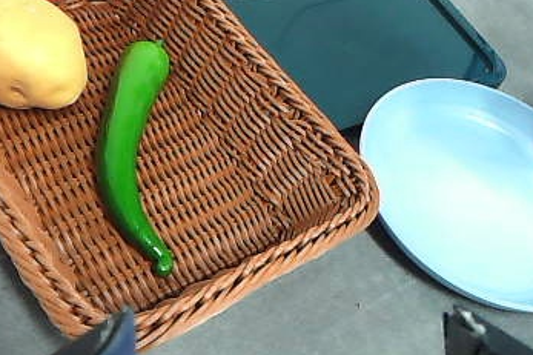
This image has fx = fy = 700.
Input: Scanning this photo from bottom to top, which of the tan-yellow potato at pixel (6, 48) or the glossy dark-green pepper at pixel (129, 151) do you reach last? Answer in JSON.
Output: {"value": "the tan-yellow potato"}
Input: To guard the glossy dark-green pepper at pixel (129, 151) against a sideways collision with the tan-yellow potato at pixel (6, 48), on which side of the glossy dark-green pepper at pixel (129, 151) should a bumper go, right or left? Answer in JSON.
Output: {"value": "left"}
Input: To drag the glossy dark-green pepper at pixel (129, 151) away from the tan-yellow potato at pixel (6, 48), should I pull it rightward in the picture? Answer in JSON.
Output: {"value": "yes"}
